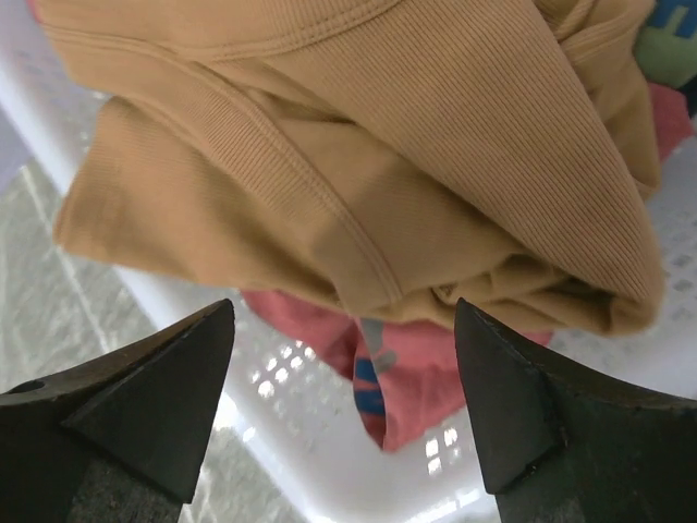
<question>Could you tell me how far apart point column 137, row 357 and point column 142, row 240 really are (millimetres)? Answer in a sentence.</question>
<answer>The 3D distance between point column 137, row 357 and point column 142, row 240 comes to 106 millimeters.</answer>
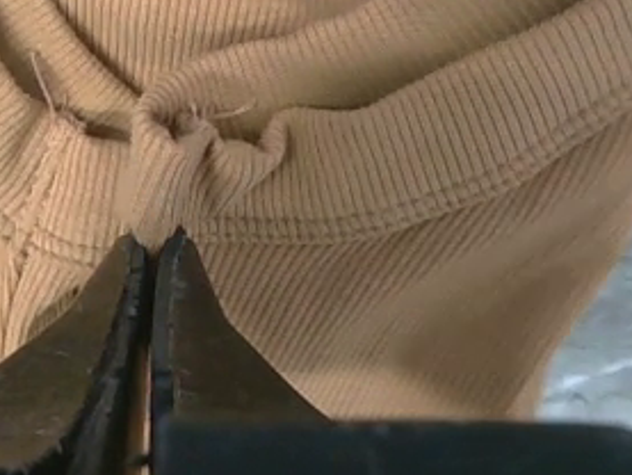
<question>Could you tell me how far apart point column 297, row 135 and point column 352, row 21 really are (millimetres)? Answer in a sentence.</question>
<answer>The 3D distance between point column 297, row 135 and point column 352, row 21 comes to 20 millimeters.</answer>
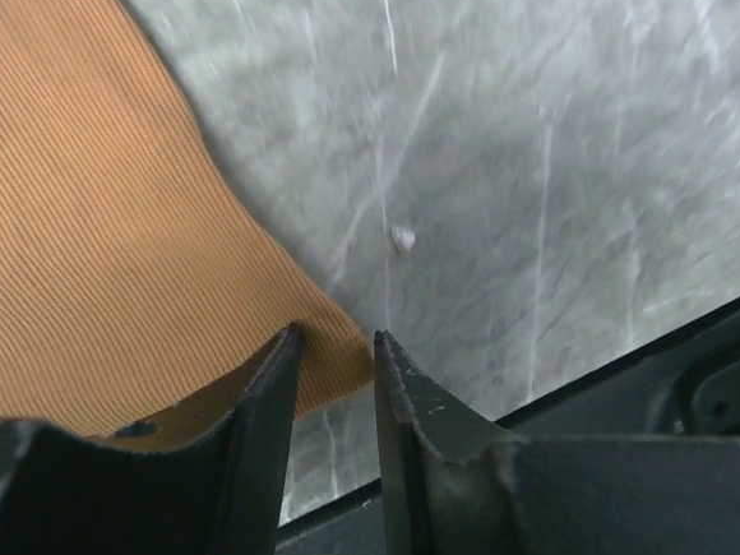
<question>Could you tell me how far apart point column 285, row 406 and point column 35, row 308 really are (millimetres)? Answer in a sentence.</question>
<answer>The 3D distance between point column 285, row 406 and point column 35, row 308 comes to 77 millimeters.</answer>
